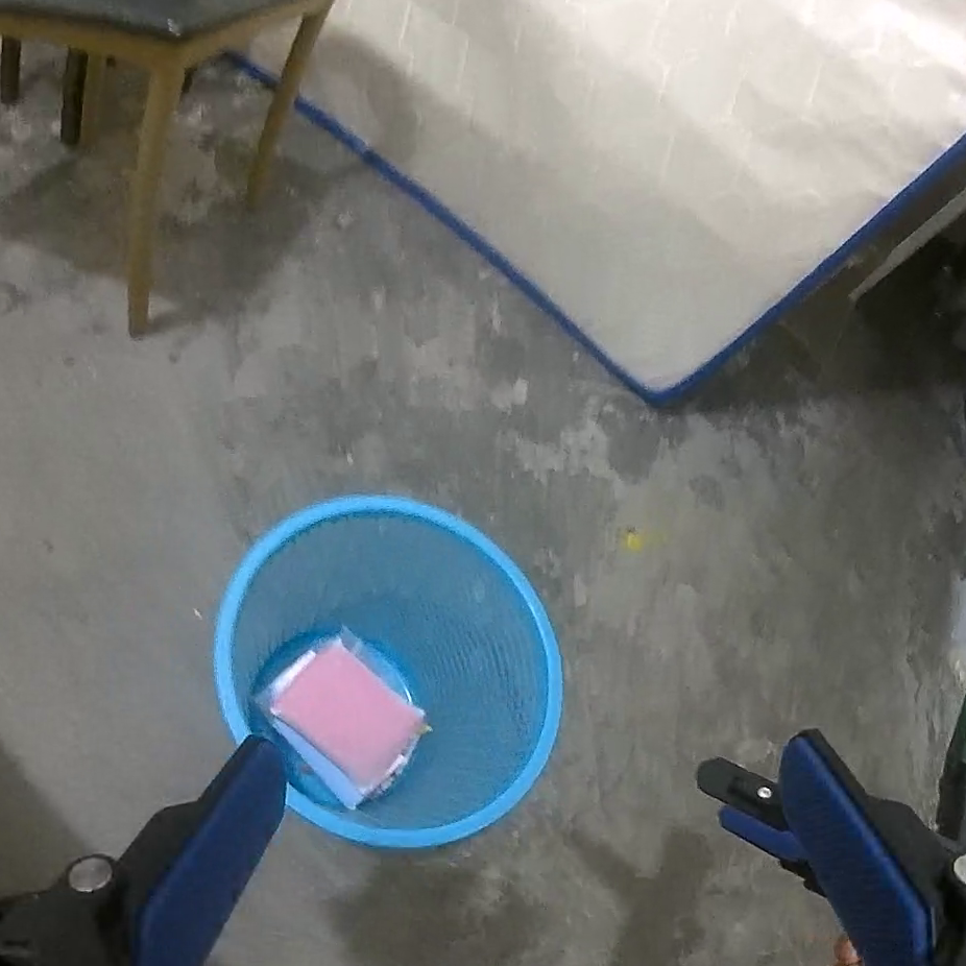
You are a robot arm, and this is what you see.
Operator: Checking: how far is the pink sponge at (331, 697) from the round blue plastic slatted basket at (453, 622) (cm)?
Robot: 12.7 centimeters
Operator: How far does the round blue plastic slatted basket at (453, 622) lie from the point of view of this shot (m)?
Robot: 0.562 meters
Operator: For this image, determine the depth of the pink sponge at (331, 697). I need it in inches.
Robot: 20.0 inches
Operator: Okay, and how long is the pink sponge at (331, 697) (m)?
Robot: 0.119 meters
